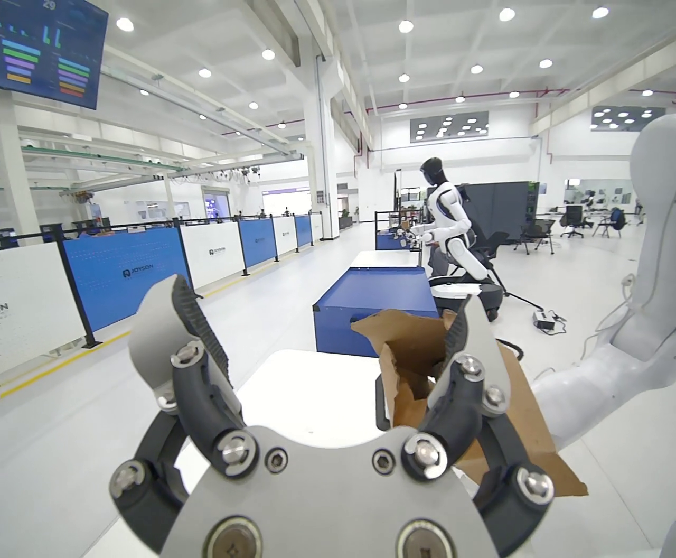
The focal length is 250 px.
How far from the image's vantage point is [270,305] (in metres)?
3.118

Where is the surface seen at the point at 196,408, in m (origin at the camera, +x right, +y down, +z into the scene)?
(-0.038, 0.035, 0.070)

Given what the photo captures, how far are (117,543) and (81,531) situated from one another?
1065 mm

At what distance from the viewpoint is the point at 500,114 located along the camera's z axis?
6423 mm

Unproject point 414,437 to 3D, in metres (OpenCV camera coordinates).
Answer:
(0.021, 0.037, 0.061)

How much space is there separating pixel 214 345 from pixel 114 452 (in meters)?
1.791

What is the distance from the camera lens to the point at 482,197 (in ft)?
14.778

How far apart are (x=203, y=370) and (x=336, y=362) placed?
70.2 centimetres

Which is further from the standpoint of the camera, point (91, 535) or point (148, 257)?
point (148, 257)

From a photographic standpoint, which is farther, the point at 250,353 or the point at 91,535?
the point at 250,353

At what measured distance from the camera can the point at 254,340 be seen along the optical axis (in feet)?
7.595

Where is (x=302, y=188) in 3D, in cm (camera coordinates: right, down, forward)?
(-70.9, -257.7, 666.3)

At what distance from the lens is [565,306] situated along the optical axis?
8.177ft

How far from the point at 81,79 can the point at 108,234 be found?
148.4cm

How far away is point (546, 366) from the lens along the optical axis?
1696mm

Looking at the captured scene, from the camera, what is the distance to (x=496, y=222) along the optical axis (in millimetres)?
4496

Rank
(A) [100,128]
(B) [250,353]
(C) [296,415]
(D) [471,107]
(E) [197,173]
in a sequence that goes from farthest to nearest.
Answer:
(D) [471,107]
(E) [197,173]
(A) [100,128]
(B) [250,353]
(C) [296,415]

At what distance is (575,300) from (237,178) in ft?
22.273

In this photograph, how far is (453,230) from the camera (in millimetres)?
2127

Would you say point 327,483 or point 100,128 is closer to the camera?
point 327,483

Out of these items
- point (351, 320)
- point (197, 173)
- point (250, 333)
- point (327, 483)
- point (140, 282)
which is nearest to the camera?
point (327, 483)

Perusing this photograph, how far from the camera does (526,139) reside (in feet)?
20.849

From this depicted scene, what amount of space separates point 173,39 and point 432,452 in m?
5.882
